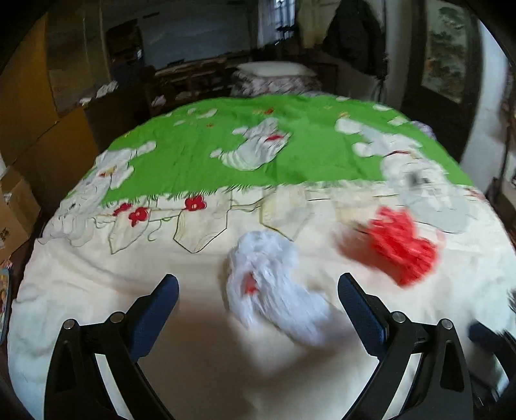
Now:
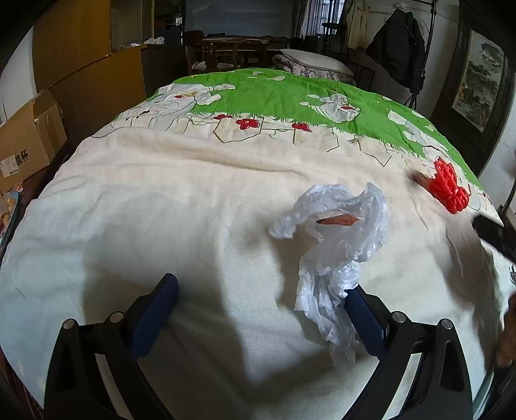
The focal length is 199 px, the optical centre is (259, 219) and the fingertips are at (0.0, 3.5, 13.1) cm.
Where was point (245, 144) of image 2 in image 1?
[126, 254]
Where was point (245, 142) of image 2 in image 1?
[127, 251]
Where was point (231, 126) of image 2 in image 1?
[124, 223]
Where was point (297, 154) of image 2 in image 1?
[165, 265]
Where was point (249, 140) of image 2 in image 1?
[131, 247]
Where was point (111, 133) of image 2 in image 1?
[47, 243]
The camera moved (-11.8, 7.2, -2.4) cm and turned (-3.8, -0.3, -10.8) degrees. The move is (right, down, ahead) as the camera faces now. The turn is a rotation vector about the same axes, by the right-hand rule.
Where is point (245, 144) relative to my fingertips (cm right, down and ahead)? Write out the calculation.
In image 1: (126, 254)
Lens distortion: too large to triangulate
Depth ≈ 18.7 cm
Right of the camera ≈ -1.4 cm
Down from the camera ≈ -7.5 cm
From the fingertips = (right, down, depth) − fingertips = (-1.4, -7.5, 18.7) − (0.0, 3.5, 13.1) = (-1.4, -11.0, 5.6) cm
Between the fingers? no
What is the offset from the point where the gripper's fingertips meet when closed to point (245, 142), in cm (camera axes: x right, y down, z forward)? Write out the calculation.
In image 1: (127, 251)
Lens distortion: too large to triangulate
Depth ≈ 18.9 cm
Right of the camera ≈ -1.5 cm
Down from the camera ≈ -7.8 cm
From the fingertips = (right, down, depth) − fingertips = (-1.5, -7.8, 18.9) − (0.0, 3.5, 13.1) = (-1.5, -11.3, 5.8) cm
Between the fingers? no
